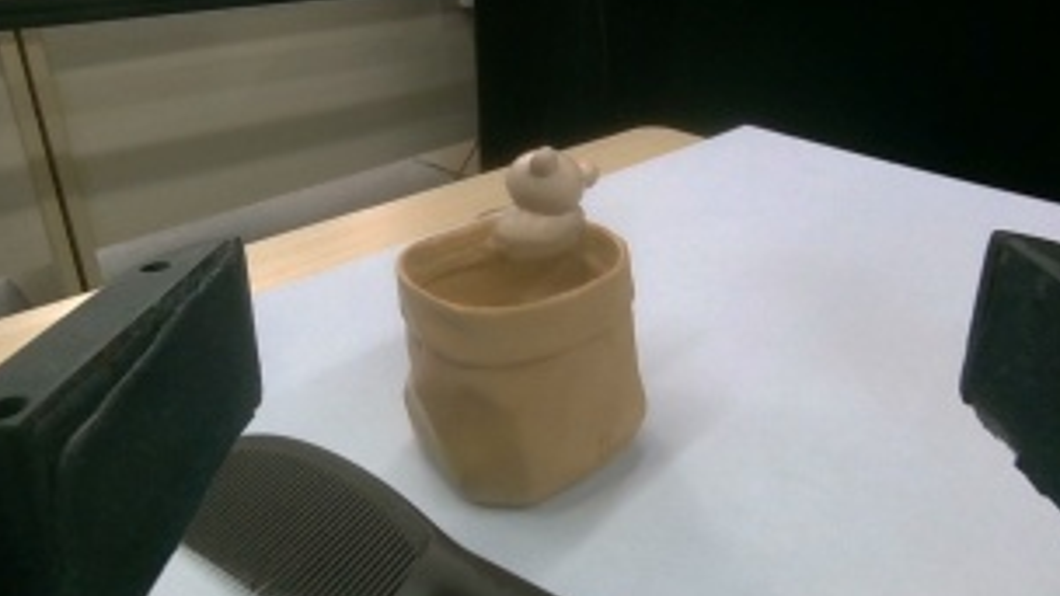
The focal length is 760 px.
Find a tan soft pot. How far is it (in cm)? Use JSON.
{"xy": [524, 399], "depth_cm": 22.9}
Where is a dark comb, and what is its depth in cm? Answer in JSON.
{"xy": [305, 528], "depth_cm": 23.3}
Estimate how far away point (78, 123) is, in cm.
129.3
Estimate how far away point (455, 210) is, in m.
0.53
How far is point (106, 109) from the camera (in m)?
1.31
